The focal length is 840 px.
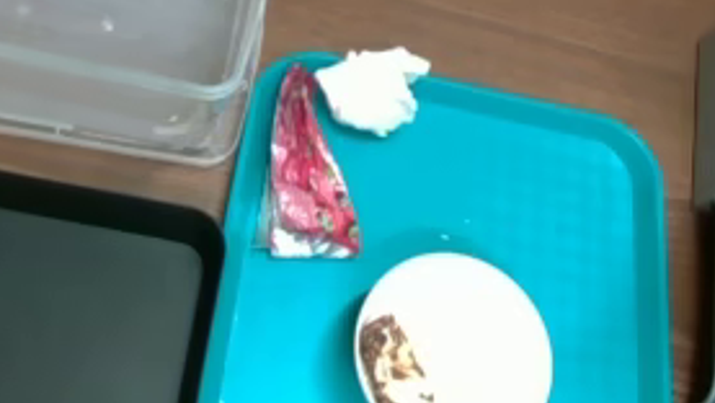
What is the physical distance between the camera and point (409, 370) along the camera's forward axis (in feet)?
1.668

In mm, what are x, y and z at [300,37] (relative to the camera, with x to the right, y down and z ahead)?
(-42, -119, 607)

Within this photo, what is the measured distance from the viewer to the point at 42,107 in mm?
509

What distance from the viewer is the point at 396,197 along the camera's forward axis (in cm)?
57.4

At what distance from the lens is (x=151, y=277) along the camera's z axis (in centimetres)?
50.9

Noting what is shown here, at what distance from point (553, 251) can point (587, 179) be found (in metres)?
0.066

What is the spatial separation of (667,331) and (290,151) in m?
0.280

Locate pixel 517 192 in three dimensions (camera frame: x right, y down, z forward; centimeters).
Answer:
(11.2, -0.7, 60.0)

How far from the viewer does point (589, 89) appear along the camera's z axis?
65.5 cm

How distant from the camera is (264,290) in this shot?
0.526m

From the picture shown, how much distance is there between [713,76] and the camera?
66.5cm

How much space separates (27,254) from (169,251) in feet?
0.278

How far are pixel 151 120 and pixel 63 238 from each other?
0.090m

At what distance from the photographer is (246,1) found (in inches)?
21.42

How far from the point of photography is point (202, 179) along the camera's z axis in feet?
1.787

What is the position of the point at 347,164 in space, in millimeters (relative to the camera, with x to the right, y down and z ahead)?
(-8, -26, 574)

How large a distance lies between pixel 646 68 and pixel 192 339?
0.418m
